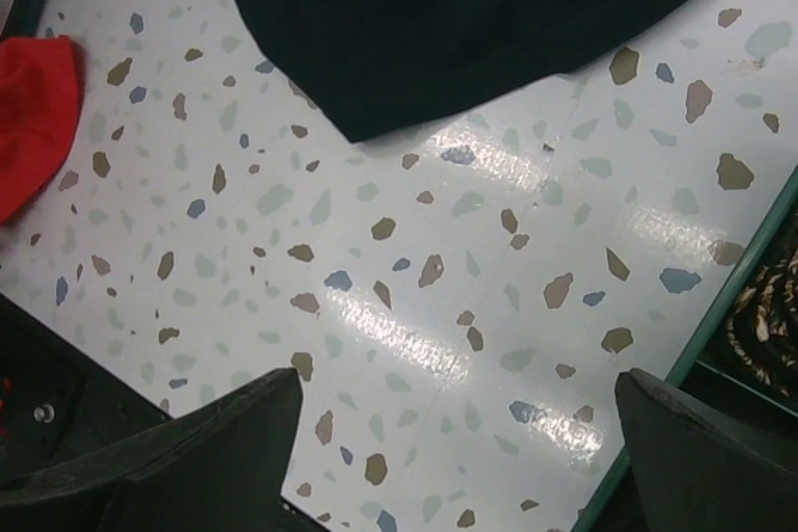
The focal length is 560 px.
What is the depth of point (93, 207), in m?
0.40
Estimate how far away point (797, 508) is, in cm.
6.9
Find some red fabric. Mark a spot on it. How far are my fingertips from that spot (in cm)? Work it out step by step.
Where the fingertips would meet: pixel (455, 379), depth ≈ 14.9 cm
Red fabric: pixel (38, 69), depth ≈ 39.2 cm
Forward = object depth - fingertip depth = 39.2 - 14.9 = 24.3 cm
Right of the fingertips ≈ -30.1 cm
Down from the fingertips ≈ -19.3 cm
Total distance = √(forward² + right² + down²) = √(24.3² + (-30.1)² + (-19.3)²) = 43.2 cm
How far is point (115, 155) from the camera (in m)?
0.39
